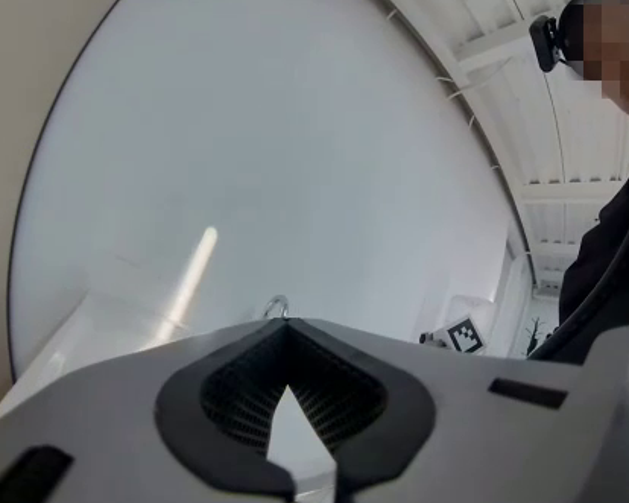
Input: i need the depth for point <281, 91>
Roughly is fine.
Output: 72 cm.
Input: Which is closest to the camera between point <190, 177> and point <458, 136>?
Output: Point <190, 177>.
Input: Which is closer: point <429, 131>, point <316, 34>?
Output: Point <316, 34>.
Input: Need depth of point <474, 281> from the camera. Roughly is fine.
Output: 200 cm.
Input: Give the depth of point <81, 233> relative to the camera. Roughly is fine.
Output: 45 cm.
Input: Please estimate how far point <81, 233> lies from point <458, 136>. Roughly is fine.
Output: 229 cm.
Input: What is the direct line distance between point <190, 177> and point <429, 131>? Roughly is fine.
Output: 144 cm.
